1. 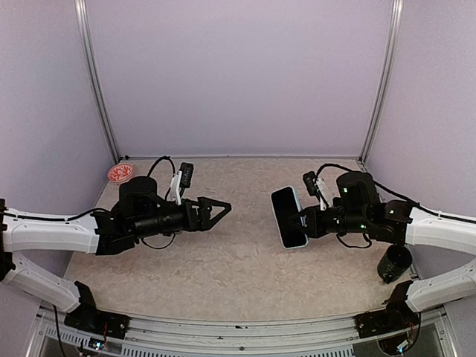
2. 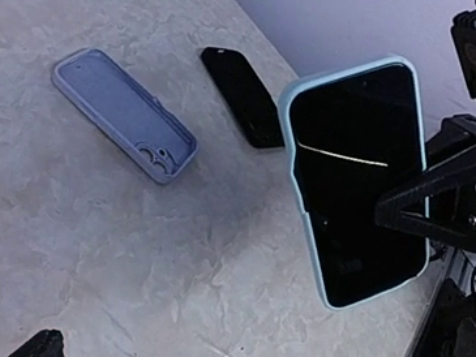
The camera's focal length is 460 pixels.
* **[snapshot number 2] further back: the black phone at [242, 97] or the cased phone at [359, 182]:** black phone
